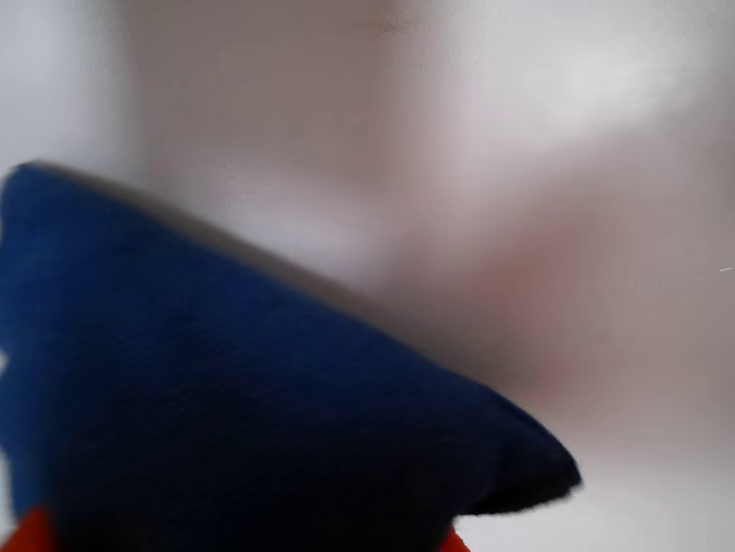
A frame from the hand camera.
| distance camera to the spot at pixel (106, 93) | 6.6 centimeters |
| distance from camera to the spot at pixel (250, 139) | 6.6 centimeters |
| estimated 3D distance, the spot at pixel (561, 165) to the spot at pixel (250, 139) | 4.9 centimeters |
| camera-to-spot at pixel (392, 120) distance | 6.1 centimeters |
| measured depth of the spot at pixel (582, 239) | 6.5 centimeters |
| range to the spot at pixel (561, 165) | 6.0 centimeters |
